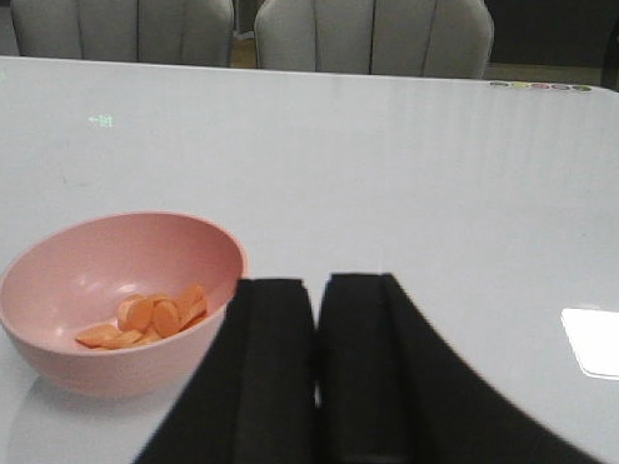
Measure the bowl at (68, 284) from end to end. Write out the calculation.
True size ≈ 13.1 cm
Edges: (13, 341), (247, 263)
Size in the image = √((247 − 13)² + (341 − 263)²) = 247 px
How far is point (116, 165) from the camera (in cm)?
60.9
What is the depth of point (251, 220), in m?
0.517
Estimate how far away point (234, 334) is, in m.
0.097
